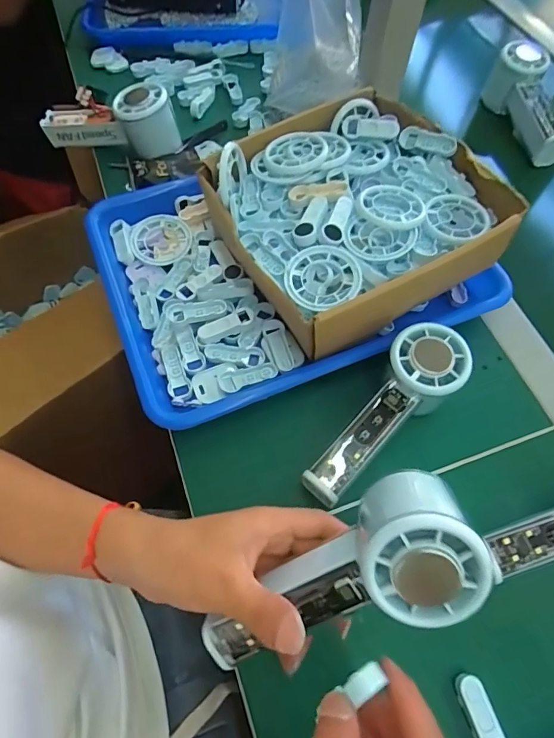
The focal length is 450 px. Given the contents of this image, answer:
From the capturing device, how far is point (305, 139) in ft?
1.308

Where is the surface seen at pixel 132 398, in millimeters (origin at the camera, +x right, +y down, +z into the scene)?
(-185, 38, 572)

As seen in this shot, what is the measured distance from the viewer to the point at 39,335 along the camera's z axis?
0.668m

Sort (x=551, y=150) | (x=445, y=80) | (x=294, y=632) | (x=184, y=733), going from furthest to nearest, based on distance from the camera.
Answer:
(x=445, y=80) > (x=551, y=150) > (x=184, y=733) > (x=294, y=632)

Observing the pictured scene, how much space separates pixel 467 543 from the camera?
0.200 m

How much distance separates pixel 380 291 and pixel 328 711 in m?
0.244

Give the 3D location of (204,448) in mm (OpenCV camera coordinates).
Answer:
(-63, 69, 385)

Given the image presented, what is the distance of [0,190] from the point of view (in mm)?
1168

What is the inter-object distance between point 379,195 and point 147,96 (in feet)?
0.870

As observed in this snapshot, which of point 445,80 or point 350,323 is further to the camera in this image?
point 445,80

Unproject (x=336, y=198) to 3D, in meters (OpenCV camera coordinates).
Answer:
(0.049, -0.141, 0.367)

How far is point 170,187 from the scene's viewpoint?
0.446 metres

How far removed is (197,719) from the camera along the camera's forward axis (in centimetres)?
33.2

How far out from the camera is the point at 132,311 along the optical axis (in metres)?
0.391

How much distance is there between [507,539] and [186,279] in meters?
0.328

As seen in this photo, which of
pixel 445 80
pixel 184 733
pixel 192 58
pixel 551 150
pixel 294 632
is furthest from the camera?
pixel 445 80

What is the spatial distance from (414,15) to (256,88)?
19.3 cm

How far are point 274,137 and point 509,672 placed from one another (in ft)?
1.505

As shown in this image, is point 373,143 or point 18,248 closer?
point 373,143

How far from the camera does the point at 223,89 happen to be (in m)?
0.559

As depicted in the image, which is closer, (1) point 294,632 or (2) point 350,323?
(1) point 294,632

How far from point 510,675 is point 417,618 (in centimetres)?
17.3

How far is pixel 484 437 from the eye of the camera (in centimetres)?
38.7
